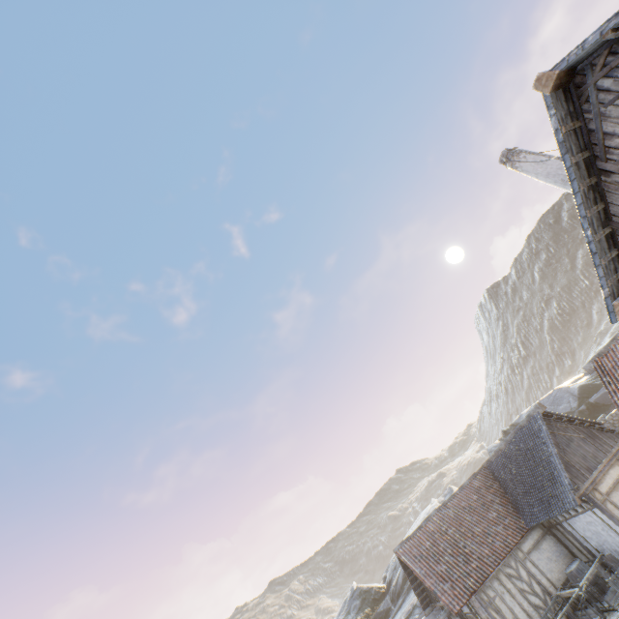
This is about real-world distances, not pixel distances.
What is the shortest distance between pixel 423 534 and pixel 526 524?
16.9ft

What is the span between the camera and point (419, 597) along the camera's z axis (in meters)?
17.3

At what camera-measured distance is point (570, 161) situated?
216 inches

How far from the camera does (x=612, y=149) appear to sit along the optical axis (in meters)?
5.45

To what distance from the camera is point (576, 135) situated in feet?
18.4

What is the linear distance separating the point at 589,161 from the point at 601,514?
1425 cm

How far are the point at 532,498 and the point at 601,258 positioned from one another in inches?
569

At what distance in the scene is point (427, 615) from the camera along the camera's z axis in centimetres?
1712

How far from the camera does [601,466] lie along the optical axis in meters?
13.1

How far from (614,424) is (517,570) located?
16.7 metres

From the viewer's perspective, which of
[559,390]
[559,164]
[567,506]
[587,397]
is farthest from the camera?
[559,390]

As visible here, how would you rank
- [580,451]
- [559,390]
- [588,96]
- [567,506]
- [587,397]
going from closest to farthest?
1. [588,96]
2. [567,506]
3. [580,451]
4. [587,397]
5. [559,390]

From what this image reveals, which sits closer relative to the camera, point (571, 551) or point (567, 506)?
point (567, 506)

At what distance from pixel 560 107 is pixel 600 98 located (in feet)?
1.98

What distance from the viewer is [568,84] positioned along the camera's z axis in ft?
18.1

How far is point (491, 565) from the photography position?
14.2m

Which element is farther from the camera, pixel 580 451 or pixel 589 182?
pixel 580 451

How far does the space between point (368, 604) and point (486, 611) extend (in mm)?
23463

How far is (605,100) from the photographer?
5270 millimetres

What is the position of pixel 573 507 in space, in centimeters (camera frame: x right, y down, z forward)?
(1037, 778, 1217)

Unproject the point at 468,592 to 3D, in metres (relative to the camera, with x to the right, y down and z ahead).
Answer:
(6.99, 12.43, 13.59)

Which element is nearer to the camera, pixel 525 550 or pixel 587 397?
pixel 525 550

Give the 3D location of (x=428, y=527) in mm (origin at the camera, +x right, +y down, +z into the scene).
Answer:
(6724, 12277, 17422)
